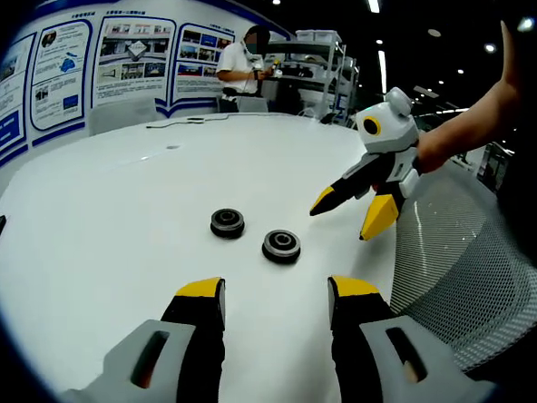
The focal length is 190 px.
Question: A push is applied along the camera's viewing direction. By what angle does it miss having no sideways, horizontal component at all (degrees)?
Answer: 59

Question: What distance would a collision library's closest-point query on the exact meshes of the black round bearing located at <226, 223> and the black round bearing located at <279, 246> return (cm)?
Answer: 3.5

